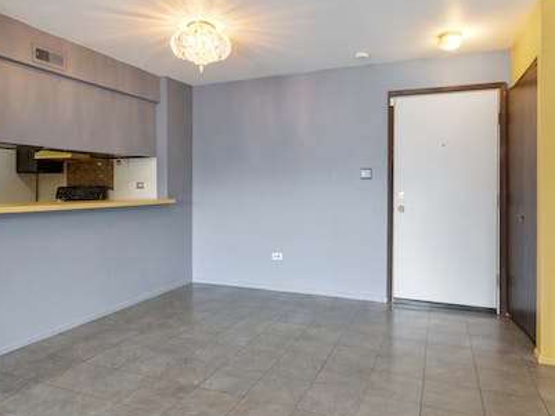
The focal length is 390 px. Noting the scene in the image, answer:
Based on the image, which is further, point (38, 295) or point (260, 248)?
point (260, 248)

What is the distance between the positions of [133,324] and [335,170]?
2596 mm

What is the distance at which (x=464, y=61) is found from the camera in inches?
152

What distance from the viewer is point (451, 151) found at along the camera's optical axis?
3949mm

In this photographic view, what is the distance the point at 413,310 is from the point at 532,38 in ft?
8.55

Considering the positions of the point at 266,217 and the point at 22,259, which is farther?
the point at 266,217

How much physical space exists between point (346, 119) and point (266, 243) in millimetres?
1734

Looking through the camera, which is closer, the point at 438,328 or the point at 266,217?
the point at 438,328

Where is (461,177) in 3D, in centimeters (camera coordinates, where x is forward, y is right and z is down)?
(393, 184, -31)

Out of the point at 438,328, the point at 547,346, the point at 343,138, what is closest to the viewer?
the point at 547,346

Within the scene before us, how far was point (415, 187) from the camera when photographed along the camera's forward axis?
13.4ft

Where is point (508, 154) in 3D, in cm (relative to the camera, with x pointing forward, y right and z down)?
(370, 218, -51)

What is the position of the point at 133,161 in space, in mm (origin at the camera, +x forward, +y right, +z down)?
(4635, -1728, -568)

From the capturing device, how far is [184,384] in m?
2.46

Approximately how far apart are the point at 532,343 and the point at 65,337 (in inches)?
148

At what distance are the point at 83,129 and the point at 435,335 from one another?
3.64 m

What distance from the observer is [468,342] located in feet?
10.4

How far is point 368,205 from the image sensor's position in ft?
14.0

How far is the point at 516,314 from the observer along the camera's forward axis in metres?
3.53

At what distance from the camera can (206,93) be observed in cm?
493

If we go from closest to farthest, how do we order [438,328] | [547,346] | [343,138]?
[547,346] → [438,328] → [343,138]

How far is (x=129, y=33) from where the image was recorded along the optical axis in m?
3.21

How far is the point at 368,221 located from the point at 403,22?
2.01 meters
